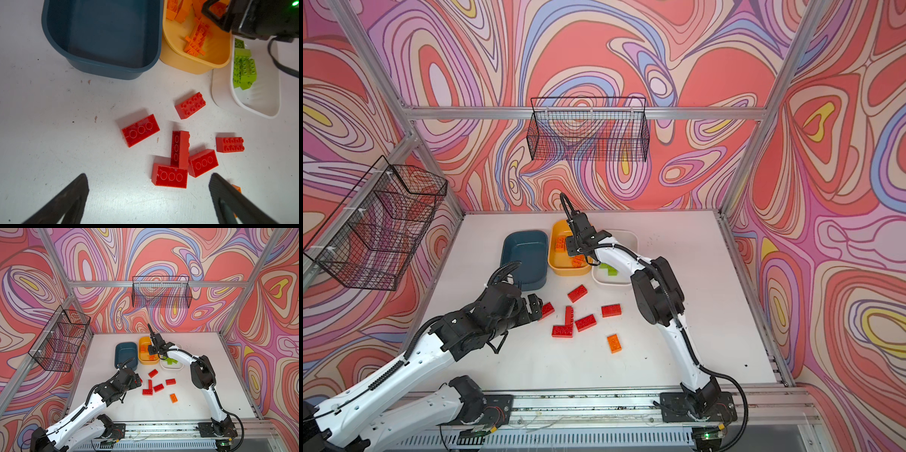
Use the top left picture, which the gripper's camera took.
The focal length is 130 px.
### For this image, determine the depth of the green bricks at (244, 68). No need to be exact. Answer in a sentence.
The green bricks at (244, 68) sit about 330 mm away.

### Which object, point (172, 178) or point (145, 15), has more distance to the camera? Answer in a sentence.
Point (145, 15) is the farther one.

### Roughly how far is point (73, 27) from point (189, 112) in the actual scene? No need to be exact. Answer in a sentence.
It comes to 266 mm.

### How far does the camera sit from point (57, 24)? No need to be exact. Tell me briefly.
182 mm or so.

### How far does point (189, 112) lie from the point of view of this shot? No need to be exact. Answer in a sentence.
It's about 260 mm away.

